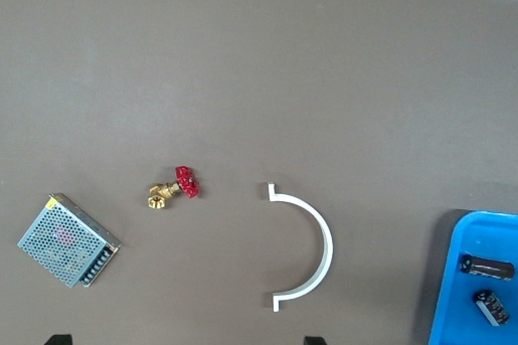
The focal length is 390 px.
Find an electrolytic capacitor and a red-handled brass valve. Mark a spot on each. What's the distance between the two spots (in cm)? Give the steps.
Electrolytic capacitor: at (485, 299), depth ≈ 57.9 cm
Red-handled brass valve: at (161, 193), depth ≈ 58.6 cm
Offset across the image ≈ 51.1 cm
Depth offset = 58.6 - 57.9 = 0.7 cm
Straight-line distance = sqrt(offset across the image^2 + depth offset^2) = sqrt(51.1^2 + 0.7^2) = 51.1 cm
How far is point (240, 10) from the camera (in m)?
0.567
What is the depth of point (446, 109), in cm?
56.3
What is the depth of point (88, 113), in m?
0.606
